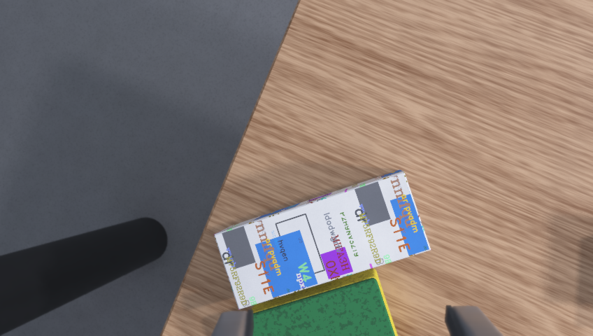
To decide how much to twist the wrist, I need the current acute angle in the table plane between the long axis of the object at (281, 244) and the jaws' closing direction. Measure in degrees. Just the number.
17
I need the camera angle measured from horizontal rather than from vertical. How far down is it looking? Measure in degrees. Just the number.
82
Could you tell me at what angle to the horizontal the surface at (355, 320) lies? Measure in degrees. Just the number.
0
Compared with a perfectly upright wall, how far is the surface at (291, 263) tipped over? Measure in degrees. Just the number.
90
